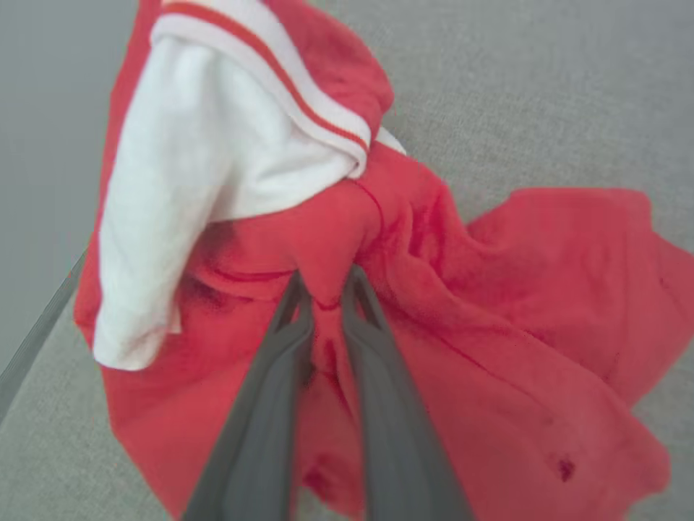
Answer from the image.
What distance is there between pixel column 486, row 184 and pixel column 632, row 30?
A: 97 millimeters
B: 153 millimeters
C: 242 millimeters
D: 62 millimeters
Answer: B
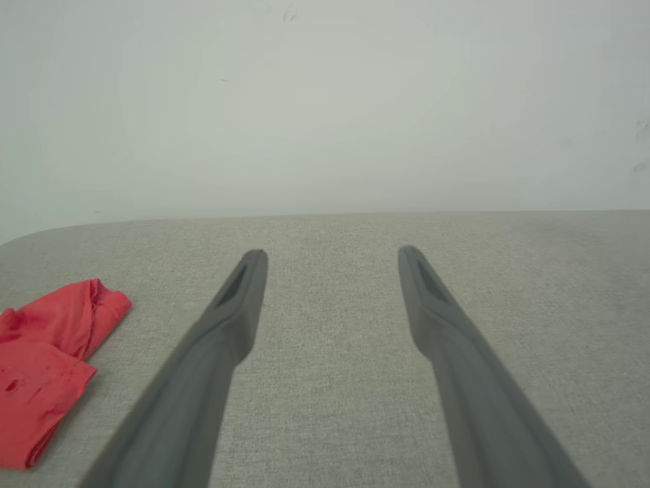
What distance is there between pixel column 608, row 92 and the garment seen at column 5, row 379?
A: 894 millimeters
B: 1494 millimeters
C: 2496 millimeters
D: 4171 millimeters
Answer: A
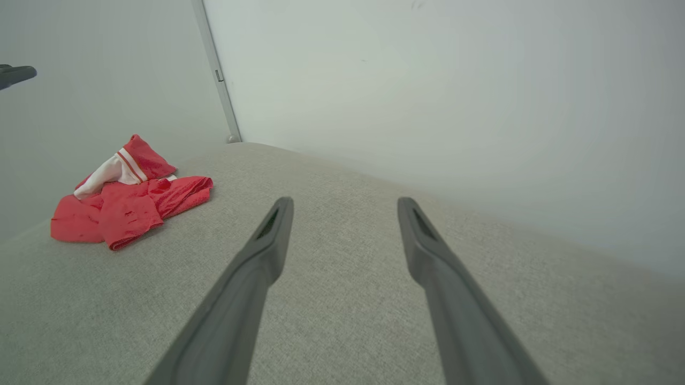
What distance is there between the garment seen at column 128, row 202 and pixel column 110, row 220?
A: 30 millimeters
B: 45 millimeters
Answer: A
